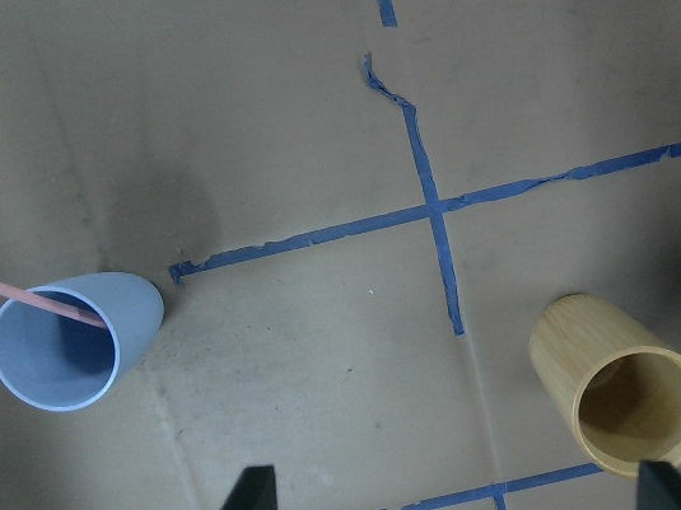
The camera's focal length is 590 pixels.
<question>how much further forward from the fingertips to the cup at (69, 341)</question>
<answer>The approach depth from the fingertips to the cup at (69, 341) is about 24.8 centimeters.</answer>
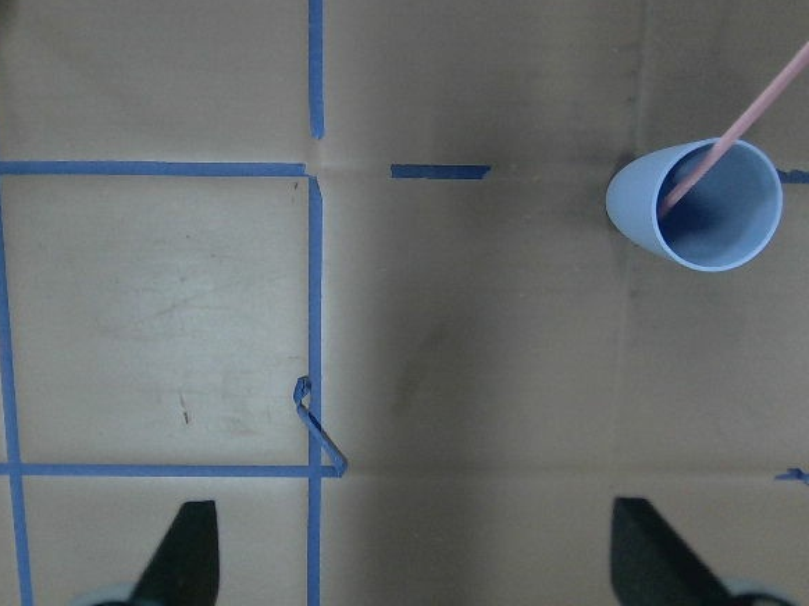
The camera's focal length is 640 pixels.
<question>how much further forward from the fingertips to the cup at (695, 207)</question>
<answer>The approach depth from the fingertips to the cup at (695, 207) is about 30.2 centimeters.</answer>
